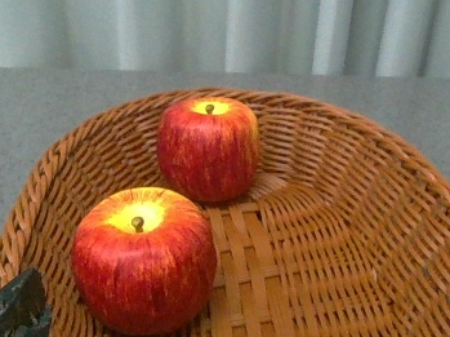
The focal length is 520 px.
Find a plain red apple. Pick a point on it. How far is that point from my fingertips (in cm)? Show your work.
Where the fingertips would meet: pixel (250, 275), depth ≈ 10.2 cm
Plain red apple: pixel (143, 252), depth ≈ 23.4 cm
Ahead = object depth - fingertip depth = 23.4 - 10.2 = 13.2 cm
Right of the fingertips ≈ -3.7 cm
Down from the fingertips ≈ 1.8 cm
Distance = sqrt(ahead^2 + right^2 + down^2) = sqrt(13.2^2 + (-3.7)^2 + 1.8^2) = 13.8 cm
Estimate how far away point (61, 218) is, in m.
0.29
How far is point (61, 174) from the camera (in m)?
0.31
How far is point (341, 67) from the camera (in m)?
0.65
